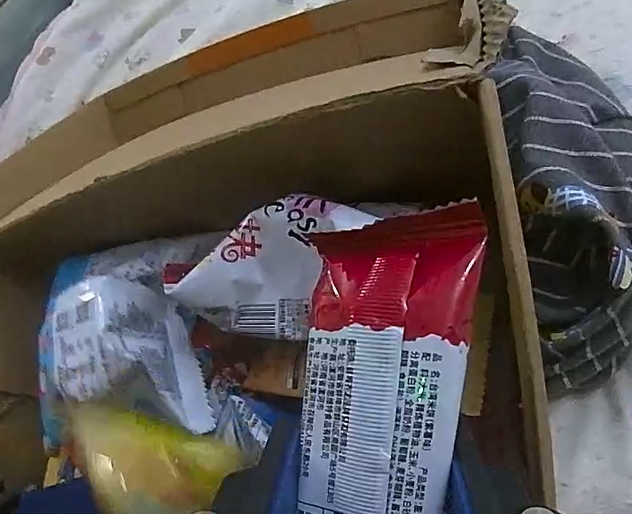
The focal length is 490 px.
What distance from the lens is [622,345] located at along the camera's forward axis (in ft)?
0.57

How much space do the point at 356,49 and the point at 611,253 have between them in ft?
0.71

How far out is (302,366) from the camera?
205 mm

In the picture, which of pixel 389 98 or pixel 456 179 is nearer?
pixel 389 98

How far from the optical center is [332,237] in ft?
0.39

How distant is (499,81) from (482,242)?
0.17 metres

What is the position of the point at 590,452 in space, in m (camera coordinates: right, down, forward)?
(0.123, 0.087, 0.185)

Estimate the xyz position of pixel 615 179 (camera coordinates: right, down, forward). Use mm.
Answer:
(130, -37, 186)

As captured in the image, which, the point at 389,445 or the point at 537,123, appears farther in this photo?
the point at 537,123

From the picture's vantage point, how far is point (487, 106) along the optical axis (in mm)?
138

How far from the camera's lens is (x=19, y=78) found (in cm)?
44.7

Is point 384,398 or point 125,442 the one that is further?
point 125,442

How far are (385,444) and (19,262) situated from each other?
0.839ft

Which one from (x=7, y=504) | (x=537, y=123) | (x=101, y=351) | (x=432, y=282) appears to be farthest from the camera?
(x=537, y=123)

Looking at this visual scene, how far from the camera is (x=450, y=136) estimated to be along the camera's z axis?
16.9 centimetres

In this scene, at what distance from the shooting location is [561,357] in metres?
0.18

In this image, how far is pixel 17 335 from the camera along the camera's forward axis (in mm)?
256

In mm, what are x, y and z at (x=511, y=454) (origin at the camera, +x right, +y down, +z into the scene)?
(81, 82, 181)

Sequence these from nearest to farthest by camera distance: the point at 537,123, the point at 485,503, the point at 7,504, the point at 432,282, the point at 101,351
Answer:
the point at 485,503, the point at 432,282, the point at 7,504, the point at 101,351, the point at 537,123

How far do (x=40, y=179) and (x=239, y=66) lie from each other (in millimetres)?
160

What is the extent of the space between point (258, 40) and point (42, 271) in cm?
20.9

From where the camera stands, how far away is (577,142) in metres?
0.20

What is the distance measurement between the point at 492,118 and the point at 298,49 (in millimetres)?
218
